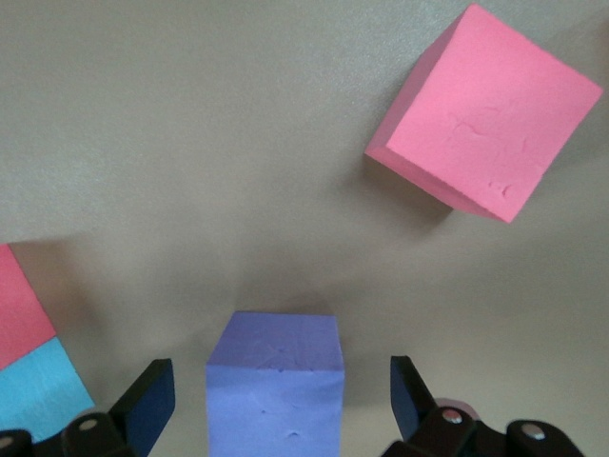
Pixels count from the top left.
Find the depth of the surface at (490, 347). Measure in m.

Around 0.214 m.

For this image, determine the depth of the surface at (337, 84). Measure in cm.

19.3 cm, roughly.

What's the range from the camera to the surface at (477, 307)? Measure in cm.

The camera is 21.0 cm from the surface at (477, 307).

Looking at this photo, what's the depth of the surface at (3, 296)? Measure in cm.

That's 19.6 cm.

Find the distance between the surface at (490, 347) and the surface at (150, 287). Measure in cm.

It's about 20.2 cm.

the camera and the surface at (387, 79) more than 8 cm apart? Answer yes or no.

Yes.

